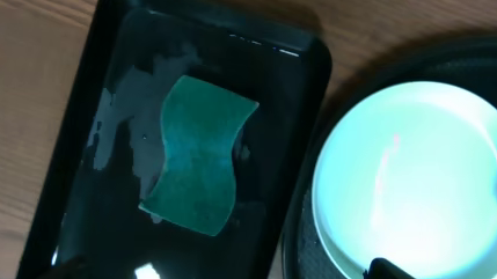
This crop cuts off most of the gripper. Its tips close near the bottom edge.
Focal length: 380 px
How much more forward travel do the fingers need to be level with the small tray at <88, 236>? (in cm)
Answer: 18.7
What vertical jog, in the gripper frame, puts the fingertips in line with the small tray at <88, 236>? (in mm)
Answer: down: 145
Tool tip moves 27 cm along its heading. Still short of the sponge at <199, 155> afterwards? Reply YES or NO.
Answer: NO
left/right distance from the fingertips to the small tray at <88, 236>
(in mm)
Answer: left: 123
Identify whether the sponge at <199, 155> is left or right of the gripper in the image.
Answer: left
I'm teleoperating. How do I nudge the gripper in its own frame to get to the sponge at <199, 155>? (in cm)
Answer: left: 2.3; down: 6.7; forward: 19.2
